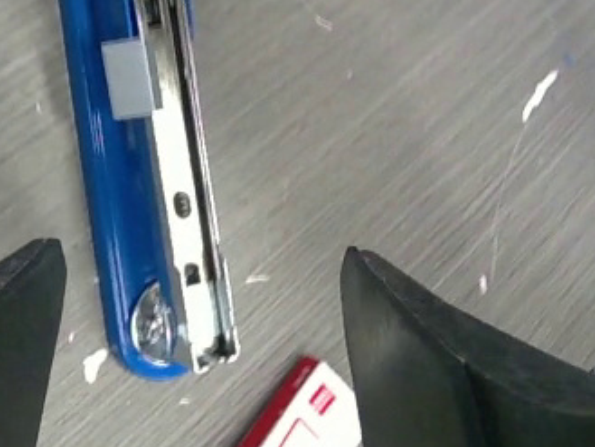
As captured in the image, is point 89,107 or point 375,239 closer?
point 89,107

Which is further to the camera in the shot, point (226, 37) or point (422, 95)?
point (422, 95)

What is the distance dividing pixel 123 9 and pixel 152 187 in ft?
0.16

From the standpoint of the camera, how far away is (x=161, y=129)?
19.2 centimetres

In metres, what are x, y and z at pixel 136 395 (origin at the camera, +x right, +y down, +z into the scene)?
(-0.053, 0.056, 0.232)

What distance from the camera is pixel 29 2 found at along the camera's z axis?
19.2cm

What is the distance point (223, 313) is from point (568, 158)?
22.1cm

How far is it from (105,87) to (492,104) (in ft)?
0.61

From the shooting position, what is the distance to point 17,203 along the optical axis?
19.8cm

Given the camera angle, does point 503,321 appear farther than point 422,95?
Yes

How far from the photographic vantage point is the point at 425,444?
0.321 feet

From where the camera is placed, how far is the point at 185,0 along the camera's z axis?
19.2cm

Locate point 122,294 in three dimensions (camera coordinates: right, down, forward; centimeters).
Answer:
(-5.4, 2.1, 21.4)

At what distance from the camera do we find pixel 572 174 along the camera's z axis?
0.36 meters

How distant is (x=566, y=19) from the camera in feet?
1.14

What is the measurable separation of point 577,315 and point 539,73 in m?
0.13

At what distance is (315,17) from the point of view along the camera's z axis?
25.5 cm

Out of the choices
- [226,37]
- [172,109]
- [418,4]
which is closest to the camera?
[172,109]

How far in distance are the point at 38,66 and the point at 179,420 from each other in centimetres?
12.7

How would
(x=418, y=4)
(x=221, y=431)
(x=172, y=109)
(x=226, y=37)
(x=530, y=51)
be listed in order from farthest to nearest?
(x=530, y=51), (x=418, y=4), (x=221, y=431), (x=226, y=37), (x=172, y=109)

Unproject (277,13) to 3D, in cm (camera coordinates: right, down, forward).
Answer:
(-0.7, -7.3, 24.5)

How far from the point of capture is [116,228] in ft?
0.68

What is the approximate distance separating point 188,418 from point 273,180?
88 mm
